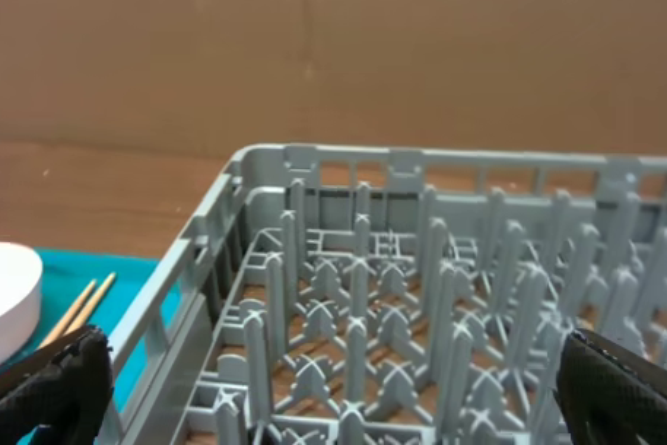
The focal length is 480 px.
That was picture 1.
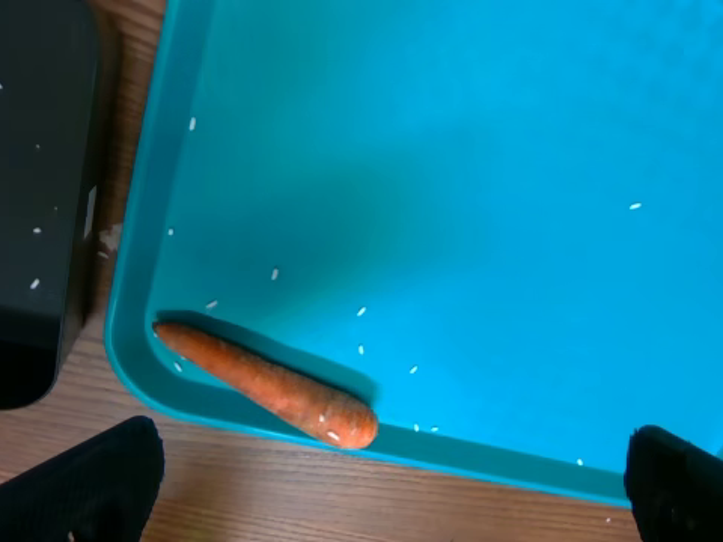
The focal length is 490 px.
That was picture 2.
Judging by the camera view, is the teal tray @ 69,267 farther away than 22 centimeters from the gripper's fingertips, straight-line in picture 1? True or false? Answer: True.
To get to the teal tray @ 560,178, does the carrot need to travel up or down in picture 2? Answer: Up.
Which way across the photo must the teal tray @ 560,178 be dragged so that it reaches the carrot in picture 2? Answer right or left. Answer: Left.
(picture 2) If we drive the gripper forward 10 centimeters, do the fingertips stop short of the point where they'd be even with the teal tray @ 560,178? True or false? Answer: True.
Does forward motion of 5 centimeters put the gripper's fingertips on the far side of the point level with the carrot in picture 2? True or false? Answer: False.
